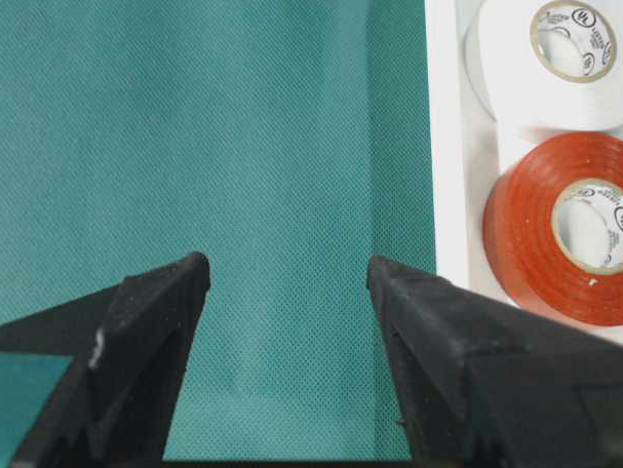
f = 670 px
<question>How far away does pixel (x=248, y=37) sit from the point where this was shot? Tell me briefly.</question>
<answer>Roughly 26.5 centimeters from the viewpoint.</answer>
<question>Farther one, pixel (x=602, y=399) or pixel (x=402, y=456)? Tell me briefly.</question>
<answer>The more distant is pixel (x=402, y=456).</answer>
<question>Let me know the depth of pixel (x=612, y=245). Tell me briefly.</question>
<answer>Its depth is about 26.1 centimeters.</answer>
